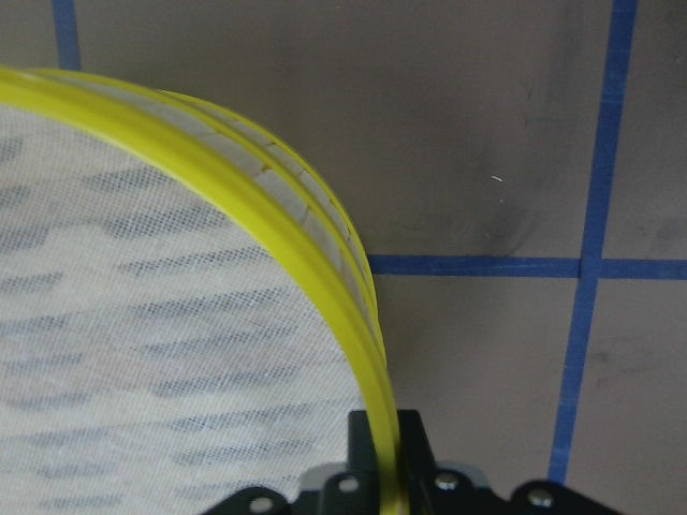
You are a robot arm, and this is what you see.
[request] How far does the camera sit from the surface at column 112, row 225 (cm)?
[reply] 14.7cm or so.
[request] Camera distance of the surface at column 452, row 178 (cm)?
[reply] 22.9cm.
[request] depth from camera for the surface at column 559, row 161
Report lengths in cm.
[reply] The surface at column 559, row 161 sits about 22.5cm away.
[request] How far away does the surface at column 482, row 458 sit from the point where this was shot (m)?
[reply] I'd say 0.269m.
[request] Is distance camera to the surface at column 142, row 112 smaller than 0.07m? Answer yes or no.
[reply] no
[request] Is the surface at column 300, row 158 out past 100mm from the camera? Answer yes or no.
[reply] yes
